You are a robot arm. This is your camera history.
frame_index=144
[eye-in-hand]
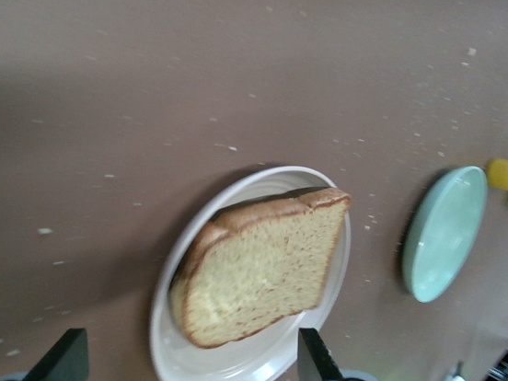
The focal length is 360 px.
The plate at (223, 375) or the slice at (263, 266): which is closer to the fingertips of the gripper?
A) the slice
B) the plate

A) the slice

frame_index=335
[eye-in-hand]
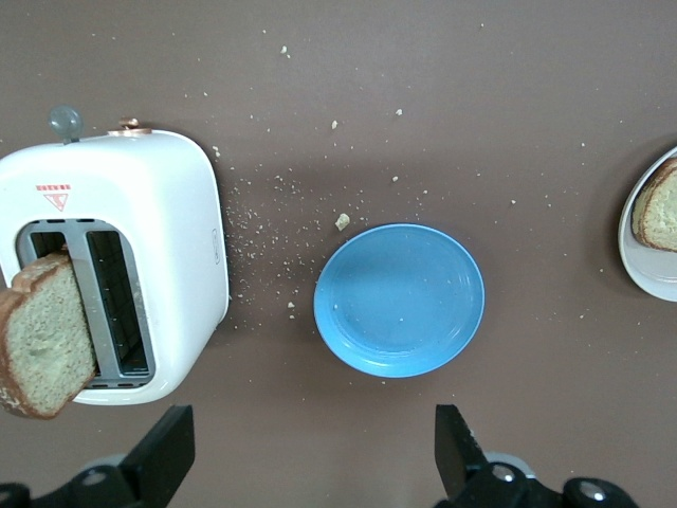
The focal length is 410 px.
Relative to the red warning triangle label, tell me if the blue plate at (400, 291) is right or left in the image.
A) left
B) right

B) right

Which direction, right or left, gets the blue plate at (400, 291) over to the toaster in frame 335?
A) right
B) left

B) left

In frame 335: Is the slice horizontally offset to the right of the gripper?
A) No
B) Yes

A) No

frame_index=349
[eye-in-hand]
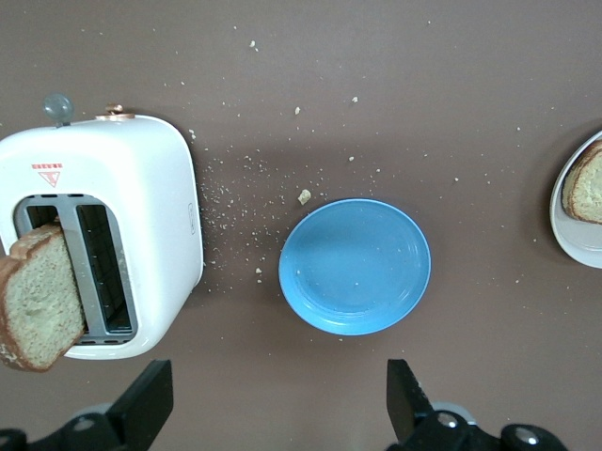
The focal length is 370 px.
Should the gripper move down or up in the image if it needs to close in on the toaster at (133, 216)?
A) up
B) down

A) up

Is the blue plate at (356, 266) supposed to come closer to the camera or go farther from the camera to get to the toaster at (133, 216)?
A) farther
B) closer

B) closer

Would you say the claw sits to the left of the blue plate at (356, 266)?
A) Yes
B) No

A) Yes

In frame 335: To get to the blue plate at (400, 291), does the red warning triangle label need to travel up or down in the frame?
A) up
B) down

B) down

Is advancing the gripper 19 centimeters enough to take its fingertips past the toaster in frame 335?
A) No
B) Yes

B) Yes

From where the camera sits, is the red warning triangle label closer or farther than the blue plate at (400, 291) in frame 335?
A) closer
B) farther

A) closer

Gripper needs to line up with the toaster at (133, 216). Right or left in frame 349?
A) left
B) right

A) left

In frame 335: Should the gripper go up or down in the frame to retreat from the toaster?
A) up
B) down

B) down

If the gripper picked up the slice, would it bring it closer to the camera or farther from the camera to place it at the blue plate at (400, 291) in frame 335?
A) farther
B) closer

A) farther

